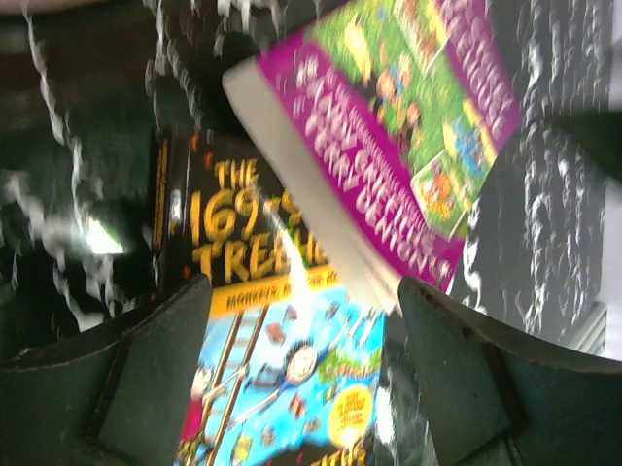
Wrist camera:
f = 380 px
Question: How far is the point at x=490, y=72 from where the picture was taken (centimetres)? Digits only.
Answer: 25.5

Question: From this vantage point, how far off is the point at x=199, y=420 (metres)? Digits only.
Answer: 0.159

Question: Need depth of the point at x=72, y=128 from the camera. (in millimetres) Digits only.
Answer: 133

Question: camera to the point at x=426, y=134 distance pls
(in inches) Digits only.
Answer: 7.9

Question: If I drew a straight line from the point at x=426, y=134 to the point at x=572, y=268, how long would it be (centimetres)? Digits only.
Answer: 43.1

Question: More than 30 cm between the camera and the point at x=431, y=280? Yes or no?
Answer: no

